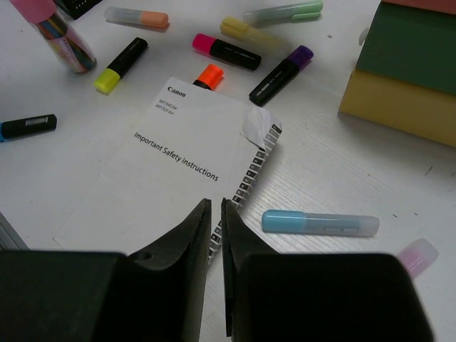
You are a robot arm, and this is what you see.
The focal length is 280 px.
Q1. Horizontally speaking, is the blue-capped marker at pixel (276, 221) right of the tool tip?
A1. yes

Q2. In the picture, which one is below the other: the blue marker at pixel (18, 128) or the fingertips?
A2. the fingertips

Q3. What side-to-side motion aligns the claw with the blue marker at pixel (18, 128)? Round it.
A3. left by 0.30 meters

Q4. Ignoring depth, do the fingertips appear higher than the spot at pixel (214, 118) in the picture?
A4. no

